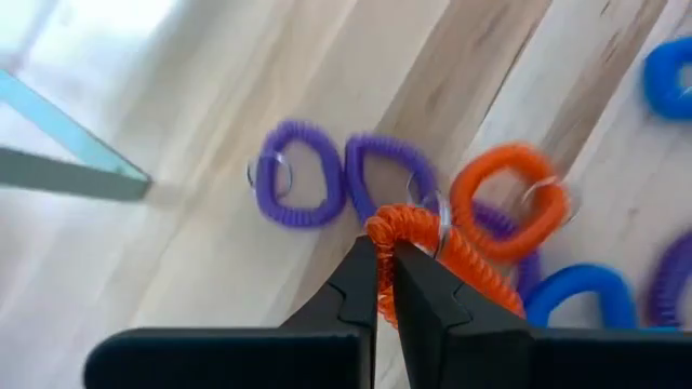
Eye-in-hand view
Operator: i need the depth for the orange coil at (402, 222)
Measure in cm.
Robot: 10.2 cm
Operator: 2.1 cm: is the purple coil at (294, 131) wider than that?
Robot: Yep
Operator: Compute the depth of the purple coil at (294, 131) in camera coordinates. Measure in cm.
Robot: 18.1 cm
